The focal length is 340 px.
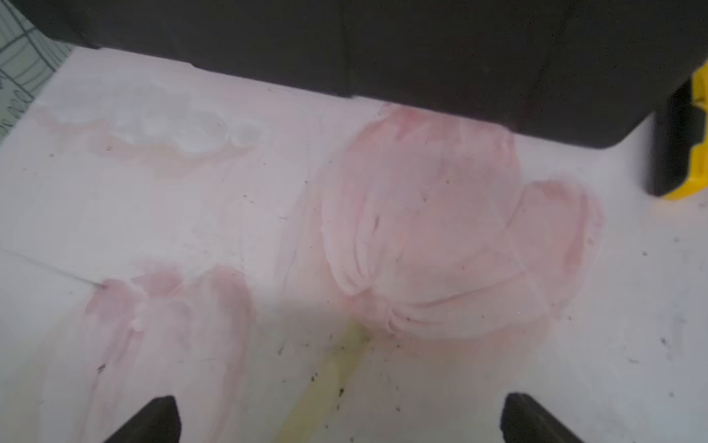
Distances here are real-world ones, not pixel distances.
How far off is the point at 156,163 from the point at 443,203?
0.443 ft

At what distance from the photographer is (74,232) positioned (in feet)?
0.50

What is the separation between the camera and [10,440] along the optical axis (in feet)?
0.39

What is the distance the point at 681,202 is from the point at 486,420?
106 millimetres

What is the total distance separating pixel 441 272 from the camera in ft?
0.43

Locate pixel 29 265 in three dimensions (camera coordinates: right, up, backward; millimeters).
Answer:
(-145, -19, -147)

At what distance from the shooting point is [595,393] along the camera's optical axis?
0.368 feet

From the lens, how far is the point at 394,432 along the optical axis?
112 mm

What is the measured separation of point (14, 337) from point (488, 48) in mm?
211

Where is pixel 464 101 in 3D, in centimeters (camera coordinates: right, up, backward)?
(4.6, 4.7, -14.6)

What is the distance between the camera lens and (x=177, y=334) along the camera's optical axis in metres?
0.13

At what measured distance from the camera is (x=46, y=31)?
0.659 ft

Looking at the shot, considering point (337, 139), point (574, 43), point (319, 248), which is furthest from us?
point (337, 139)

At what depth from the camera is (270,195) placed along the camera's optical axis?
15.0 cm

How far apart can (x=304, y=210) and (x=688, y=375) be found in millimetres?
140

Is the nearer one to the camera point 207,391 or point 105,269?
point 207,391

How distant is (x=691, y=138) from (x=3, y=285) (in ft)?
0.92

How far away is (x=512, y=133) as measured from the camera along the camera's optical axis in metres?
0.15

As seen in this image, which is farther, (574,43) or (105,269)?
(105,269)

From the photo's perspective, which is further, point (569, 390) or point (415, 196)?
point (415, 196)

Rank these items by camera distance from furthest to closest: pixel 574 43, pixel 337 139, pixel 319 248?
1. pixel 337 139
2. pixel 319 248
3. pixel 574 43

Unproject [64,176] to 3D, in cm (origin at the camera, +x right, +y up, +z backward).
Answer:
(-14.4, 2.1, -16.5)

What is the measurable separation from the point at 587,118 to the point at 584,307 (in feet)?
0.21
